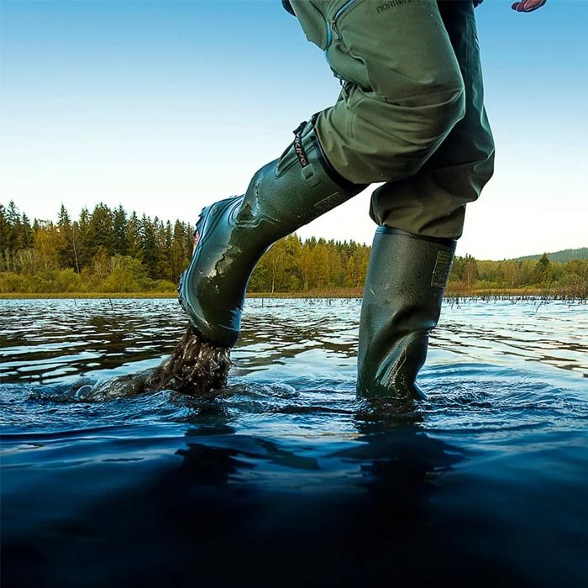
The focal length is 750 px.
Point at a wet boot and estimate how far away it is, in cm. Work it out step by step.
Location: (255, 233)
Edges: (190, 320), (319, 145)
Span in the image = sqrt((319 - 190)^2 + (320 - 145)^2) = 217 px
Physical span ≈ 37.3 cm
Distance from the camera = focal length * physical span / span in the image = 750 * 37.3 / 217 = 128.9 cm
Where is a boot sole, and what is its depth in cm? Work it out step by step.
Location: (186, 275)
Edges: (192, 326), (211, 205)
Span in the image = sqrt((211 - 192)^2 + (326 - 205)^2) = 122 px
Physical span ≈ 22.4 cm
Distance from the camera = focal length * physical span / span in the image = 750 * 22.4 / 122 = 137.7 cm
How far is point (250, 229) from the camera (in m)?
1.273
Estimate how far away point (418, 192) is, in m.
1.264
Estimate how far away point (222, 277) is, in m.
1.311
